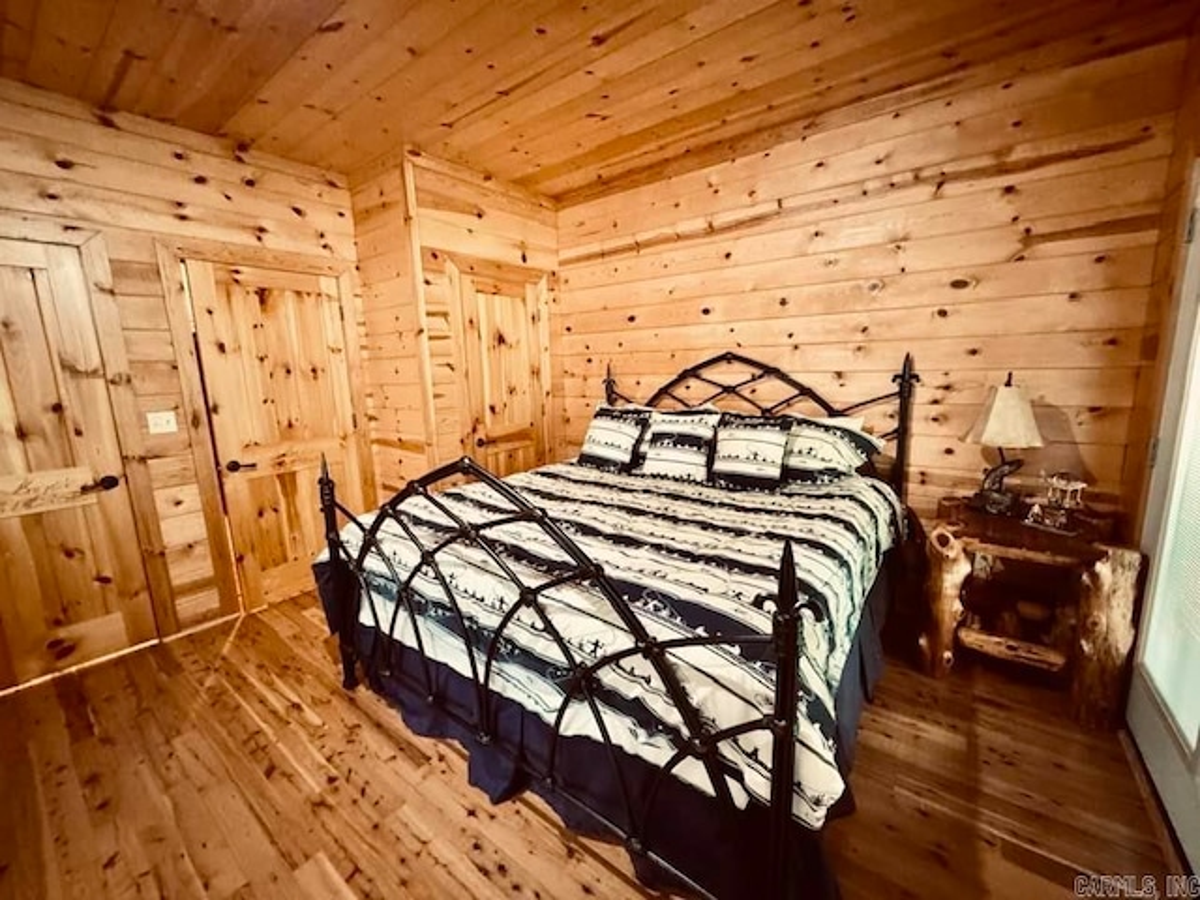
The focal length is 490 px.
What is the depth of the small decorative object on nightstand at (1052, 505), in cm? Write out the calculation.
Edge pixels: (1068, 474), (1041, 527)
Real size ≈ 24.1 cm
Apparent size = √((1068 − 1041)² + (527 − 474)²) = 59 px
Depth = focal length × real size ÷ apparent size = 490 × 24.1 ÷ 59 = 200.2 cm
